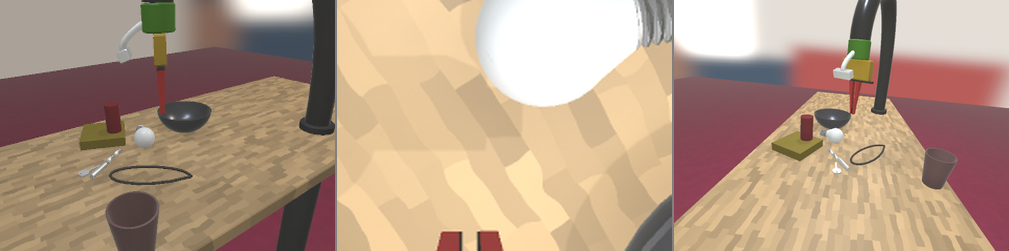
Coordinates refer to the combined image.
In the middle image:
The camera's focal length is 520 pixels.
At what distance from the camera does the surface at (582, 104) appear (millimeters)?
241 millimeters.

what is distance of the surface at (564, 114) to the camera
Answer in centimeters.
Approximately 24 centimeters.

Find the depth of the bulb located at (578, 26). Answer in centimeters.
Its depth is about 18 centimeters.

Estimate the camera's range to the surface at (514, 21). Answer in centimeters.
About 18 centimeters from the camera.

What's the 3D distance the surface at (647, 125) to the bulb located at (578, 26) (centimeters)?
Best guess: 8 centimeters.

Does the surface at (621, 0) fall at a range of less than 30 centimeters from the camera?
yep

